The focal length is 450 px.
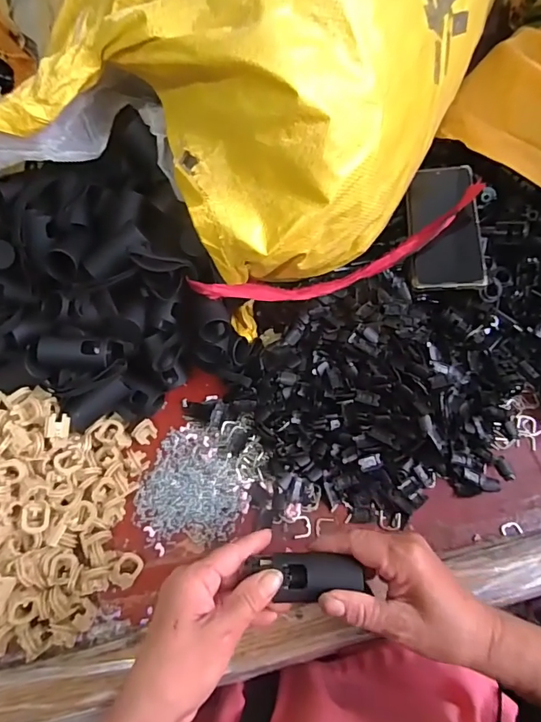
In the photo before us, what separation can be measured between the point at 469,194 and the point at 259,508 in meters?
0.41

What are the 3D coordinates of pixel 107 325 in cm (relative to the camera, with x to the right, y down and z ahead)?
(-16.3, -3.6, 44.4)

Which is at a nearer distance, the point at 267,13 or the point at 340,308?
the point at 267,13

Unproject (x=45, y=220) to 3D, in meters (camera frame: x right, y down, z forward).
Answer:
(-0.218, -0.136, 0.430)

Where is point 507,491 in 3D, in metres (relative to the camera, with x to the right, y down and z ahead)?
(0.235, 0.129, 0.446)

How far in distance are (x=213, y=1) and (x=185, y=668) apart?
0.44 m

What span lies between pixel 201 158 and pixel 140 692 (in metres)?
0.38

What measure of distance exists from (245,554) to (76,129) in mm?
396

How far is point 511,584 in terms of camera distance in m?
0.39

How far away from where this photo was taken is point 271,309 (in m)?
0.52

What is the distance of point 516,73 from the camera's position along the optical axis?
542 mm

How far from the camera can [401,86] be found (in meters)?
0.38

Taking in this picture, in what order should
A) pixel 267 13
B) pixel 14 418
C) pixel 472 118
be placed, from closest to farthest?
pixel 267 13 < pixel 14 418 < pixel 472 118

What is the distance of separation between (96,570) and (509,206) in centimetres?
56.8

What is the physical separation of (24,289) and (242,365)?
0.766 feet

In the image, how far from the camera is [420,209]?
0.55m

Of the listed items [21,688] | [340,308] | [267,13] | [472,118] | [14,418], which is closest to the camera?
[267,13]

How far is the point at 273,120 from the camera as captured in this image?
1.124 ft

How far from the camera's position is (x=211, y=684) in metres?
0.26

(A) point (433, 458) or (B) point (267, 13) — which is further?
(A) point (433, 458)

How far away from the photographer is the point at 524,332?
0.50 m

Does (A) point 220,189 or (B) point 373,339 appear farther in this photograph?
(B) point 373,339

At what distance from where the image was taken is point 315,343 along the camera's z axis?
476 mm
